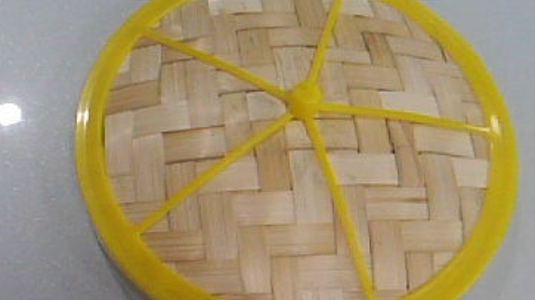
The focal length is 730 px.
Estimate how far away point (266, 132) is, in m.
0.34
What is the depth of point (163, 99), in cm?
36.3
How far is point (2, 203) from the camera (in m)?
0.36
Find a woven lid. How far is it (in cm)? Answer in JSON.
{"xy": [296, 145], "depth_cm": 34.3}
